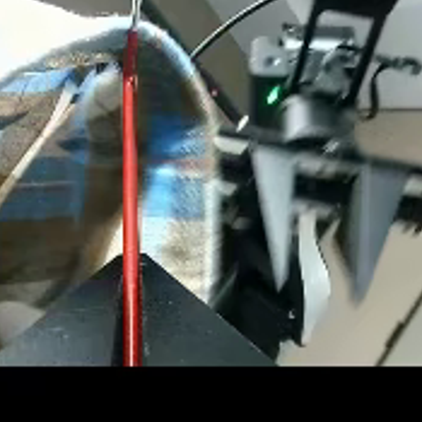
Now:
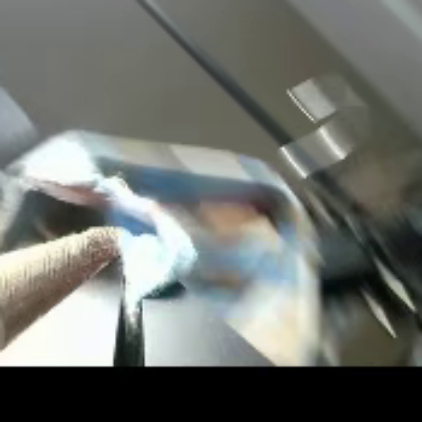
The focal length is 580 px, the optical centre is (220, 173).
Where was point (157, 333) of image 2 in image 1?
on the gripper
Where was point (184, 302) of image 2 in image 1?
on the gripper
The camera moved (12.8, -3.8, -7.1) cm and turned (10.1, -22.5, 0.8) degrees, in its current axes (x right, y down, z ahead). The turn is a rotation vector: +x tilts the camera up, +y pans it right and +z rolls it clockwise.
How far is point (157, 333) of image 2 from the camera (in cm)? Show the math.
Match in image 1: it moves with the camera, so can't triangulate
Depth by eye ~ 11.3 cm
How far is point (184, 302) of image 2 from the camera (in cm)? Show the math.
Match in image 1: it moves with the camera, so can't triangulate
Depth by eye ~ 12.6 cm
